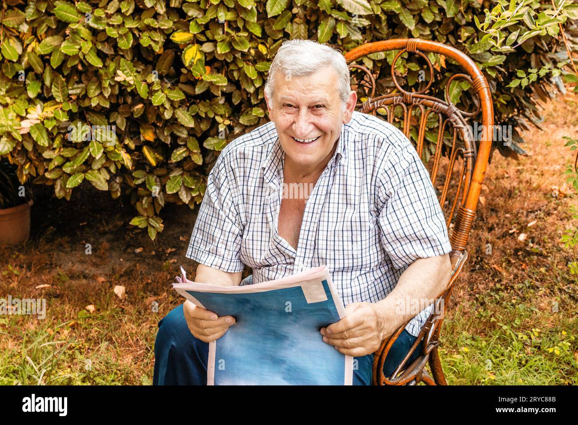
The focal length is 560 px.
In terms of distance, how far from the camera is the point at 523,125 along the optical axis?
3.56m

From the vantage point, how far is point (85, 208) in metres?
4.17

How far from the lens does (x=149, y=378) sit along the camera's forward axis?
2.74m

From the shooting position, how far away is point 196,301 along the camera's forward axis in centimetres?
171

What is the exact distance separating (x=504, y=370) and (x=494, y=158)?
2.34 meters

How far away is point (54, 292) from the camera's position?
3.31 metres

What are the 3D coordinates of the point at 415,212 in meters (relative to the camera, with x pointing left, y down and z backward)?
(-0.43, 0.00, -1.90)

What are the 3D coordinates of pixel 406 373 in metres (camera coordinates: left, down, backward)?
(-0.41, 0.56, -1.95)

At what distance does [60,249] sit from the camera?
3748 millimetres

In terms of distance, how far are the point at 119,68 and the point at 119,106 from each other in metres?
0.26

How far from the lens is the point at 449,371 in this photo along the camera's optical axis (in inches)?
107

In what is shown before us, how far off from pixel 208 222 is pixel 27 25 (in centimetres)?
163

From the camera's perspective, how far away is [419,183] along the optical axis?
194 centimetres

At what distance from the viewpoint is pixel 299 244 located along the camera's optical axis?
80.0 inches

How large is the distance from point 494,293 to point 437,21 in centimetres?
155

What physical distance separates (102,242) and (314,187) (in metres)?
2.25

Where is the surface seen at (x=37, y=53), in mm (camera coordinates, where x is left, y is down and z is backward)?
(1319, -832, -2924)

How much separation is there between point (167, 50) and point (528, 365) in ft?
7.90
